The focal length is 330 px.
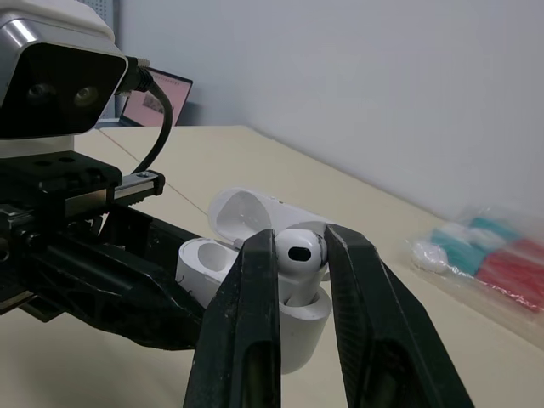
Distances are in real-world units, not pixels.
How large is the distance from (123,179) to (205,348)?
4.74 inches

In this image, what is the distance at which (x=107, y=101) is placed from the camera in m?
0.13

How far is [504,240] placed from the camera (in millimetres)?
465

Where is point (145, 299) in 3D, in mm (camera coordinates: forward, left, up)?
(95, 37, -27)

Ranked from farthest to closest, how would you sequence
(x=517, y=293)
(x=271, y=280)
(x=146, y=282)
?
(x=517, y=293), (x=146, y=282), (x=271, y=280)

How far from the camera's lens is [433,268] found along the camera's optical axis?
40.1cm

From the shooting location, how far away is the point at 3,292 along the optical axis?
0.12 metres

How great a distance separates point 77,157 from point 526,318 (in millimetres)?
444

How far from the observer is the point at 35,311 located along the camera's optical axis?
0.13 metres

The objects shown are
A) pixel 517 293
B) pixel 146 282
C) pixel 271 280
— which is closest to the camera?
pixel 271 280

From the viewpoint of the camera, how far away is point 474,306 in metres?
0.37

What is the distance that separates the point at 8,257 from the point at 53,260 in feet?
0.06

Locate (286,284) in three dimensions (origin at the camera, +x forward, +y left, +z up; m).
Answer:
(0.096, -0.004, -0.023)

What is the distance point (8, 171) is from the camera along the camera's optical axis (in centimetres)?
11.3

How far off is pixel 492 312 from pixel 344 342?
380 millimetres

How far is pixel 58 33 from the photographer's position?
101mm

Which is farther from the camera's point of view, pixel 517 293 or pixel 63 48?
pixel 517 293

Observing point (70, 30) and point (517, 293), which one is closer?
point (70, 30)

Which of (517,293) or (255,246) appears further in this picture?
(517,293)

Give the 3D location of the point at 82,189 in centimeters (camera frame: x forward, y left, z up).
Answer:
(12.4, 7.2, 0.6)

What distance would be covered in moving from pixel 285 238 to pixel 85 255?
67 millimetres

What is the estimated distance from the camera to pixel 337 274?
0.08 metres

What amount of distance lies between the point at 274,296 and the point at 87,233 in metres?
0.09
